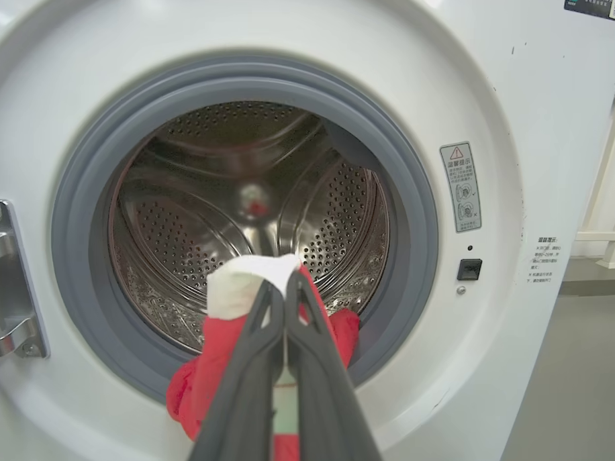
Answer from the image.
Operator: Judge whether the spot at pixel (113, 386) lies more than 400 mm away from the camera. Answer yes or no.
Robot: no
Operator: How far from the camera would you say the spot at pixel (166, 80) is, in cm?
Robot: about 20.7 cm
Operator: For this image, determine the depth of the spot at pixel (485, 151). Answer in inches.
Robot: about 10.6 in
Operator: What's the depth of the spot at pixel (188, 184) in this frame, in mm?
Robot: about 489 mm
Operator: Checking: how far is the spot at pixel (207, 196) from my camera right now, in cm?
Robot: about 50.5 cm
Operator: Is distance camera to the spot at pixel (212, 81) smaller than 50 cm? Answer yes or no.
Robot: yes
